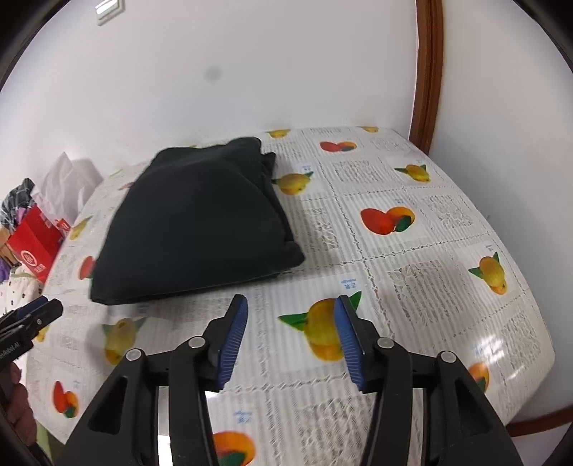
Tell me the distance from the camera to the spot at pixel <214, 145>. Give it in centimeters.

47.9 cm

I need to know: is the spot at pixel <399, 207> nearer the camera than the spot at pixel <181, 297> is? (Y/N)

N

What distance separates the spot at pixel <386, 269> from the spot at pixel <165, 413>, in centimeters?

28.2 cm

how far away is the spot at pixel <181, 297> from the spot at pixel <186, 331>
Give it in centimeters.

4.4 cm

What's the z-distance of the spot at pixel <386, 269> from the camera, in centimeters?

23.5 cm

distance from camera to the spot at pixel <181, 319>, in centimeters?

20.9 cm

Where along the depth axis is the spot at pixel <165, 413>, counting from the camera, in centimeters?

13.9 cm

